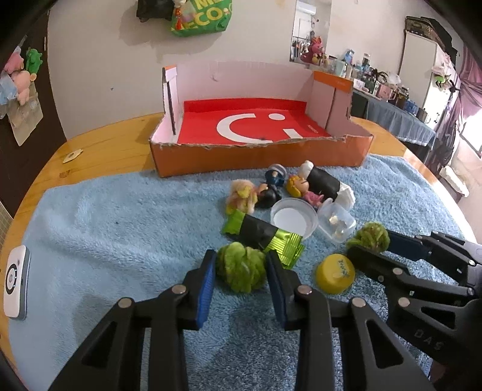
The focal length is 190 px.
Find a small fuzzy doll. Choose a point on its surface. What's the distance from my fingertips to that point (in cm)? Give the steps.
Where the fingertips would meet: at (240, 256), depth: about 13.1 cm
Small fuzzy doll: at (243, 193), depth: about 14.7 cm
Ahead = object depth - fingertip depth = 14.7 - 13.1 = 1.6 cm
Right of the fingertips: about 0.2 cm
Down from the fingertips: about -4.7 cm
Total distance = sqrt(ahead^2 + right^2 + down^2) = sqrt(1.6^2 + 0.2^2 + (-4.7)^2) = 5.0 cm
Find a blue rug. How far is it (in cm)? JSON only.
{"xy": [104, 239], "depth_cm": 13.8}
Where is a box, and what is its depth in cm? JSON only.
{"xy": [233, 114], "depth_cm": 31.4}
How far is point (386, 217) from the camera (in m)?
0.173
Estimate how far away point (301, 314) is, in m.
0.065
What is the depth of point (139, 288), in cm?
11.5
